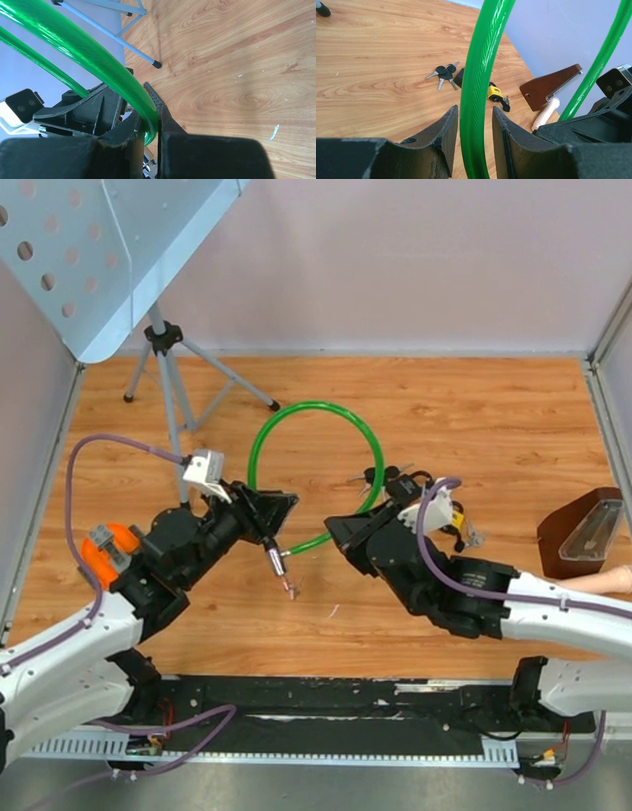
Report fingertip-to-yellow padlock seen at (494, 93) range. Give it in mm. Format: JSON

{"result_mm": 321}

